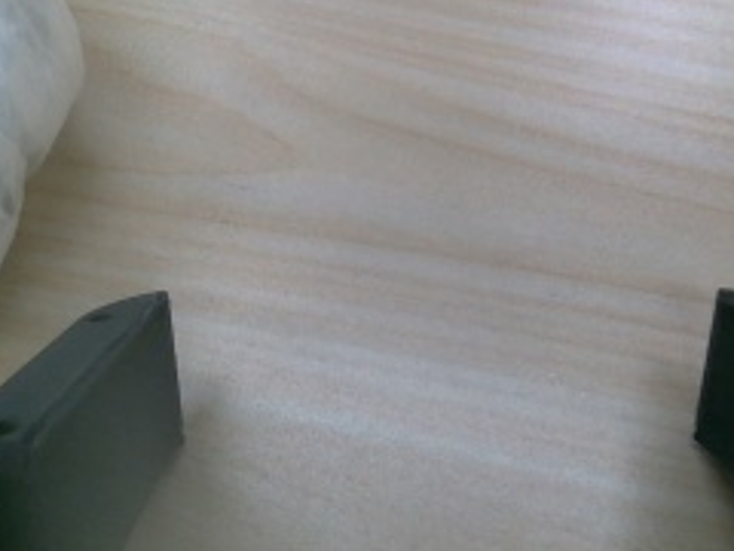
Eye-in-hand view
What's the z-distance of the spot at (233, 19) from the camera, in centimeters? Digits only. 15.4
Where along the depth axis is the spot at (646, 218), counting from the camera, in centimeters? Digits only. 12.7
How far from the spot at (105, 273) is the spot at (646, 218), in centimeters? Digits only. 10.2
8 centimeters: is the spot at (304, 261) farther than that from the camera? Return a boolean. True
